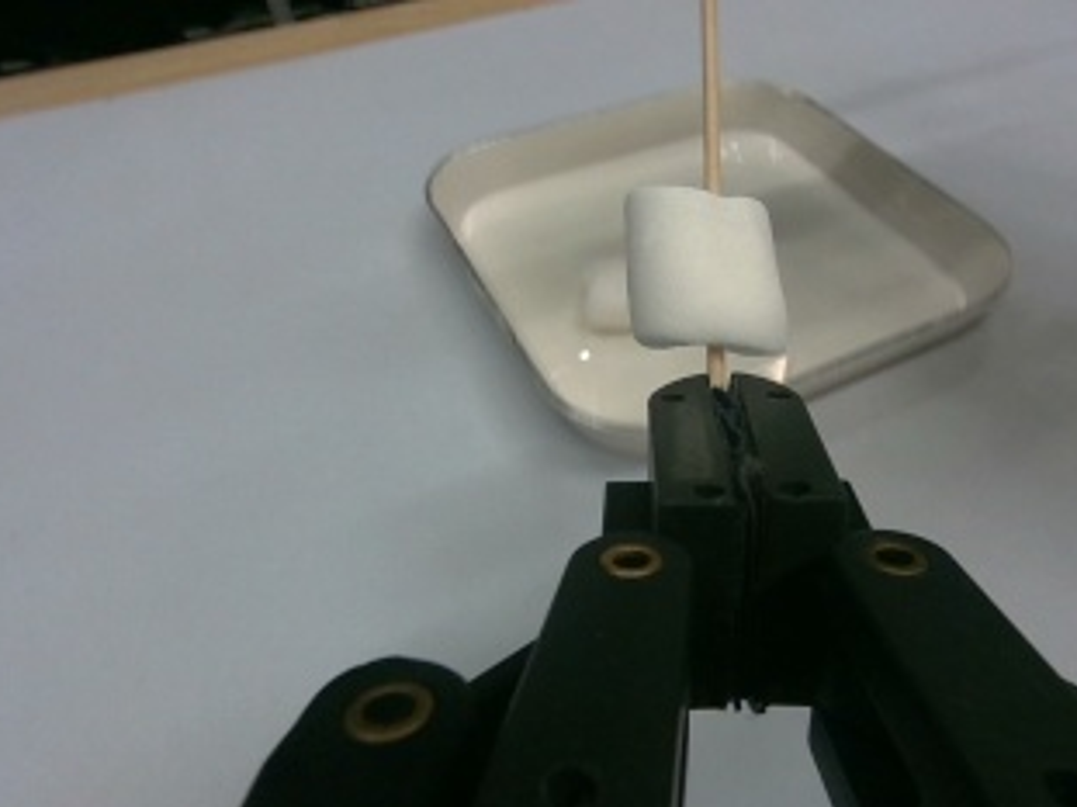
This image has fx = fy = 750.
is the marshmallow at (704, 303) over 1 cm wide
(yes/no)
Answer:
yes
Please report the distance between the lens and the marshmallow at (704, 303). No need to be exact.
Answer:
Its depth is about 12 cm.
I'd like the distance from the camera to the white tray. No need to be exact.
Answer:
Depth: 25 cm.
